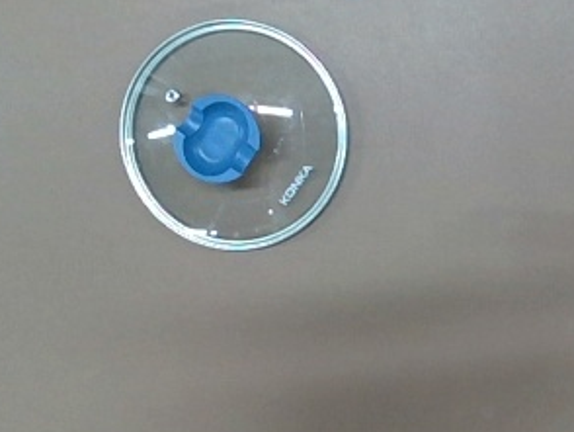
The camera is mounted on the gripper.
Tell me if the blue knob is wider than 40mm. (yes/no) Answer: yes
